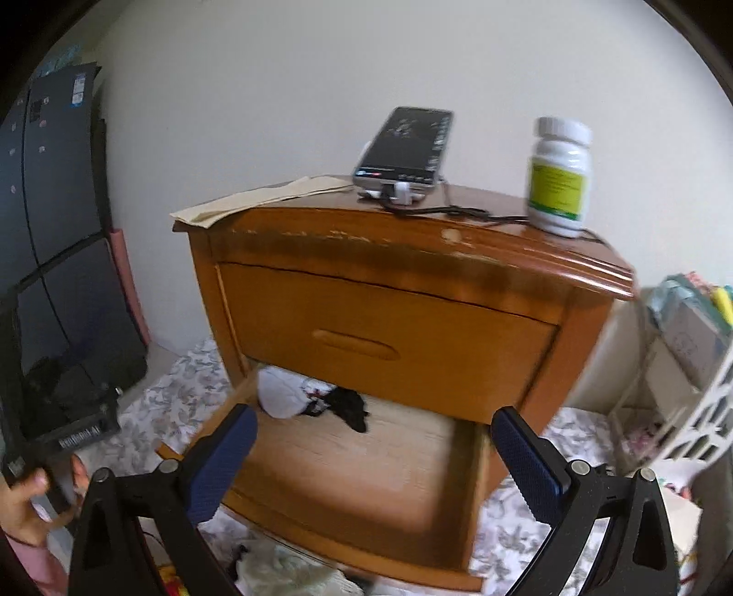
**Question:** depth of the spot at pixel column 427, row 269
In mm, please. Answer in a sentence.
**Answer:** The z-distance from the camera to the spot at pixel column 427, row 269 is 219 millimeters.

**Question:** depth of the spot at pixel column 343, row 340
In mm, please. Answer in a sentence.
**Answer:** The z-distance from the camera to the spot at pixel column 343, row 340 is 295 millimeters.

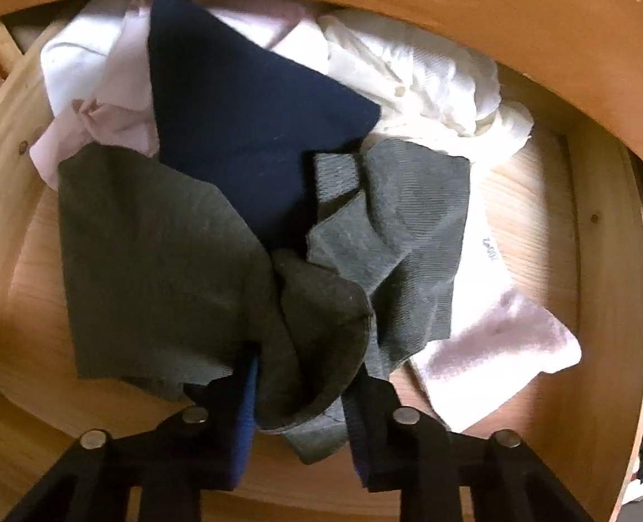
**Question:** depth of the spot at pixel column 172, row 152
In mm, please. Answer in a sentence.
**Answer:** The z-distance from the camera to the spot at pixel column 172, row 152 is 119 millimeters.

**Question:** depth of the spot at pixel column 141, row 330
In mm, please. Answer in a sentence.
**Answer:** The z-distance from the camera to the spot at pixel column 141, row 330 is 122 millimeters.

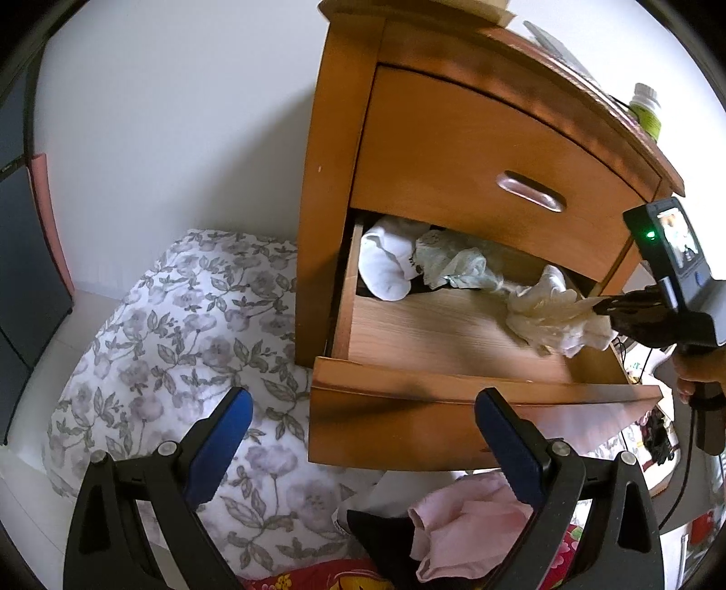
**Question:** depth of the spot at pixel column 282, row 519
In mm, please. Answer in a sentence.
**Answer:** The z-distance from the camera to the spot at pixel column 282, row 519 is 268 millimeters.

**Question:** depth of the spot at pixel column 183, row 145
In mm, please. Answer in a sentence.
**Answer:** The z-distance from the camera to the spot at pixel column 183, row 145 is 533 millimeters.

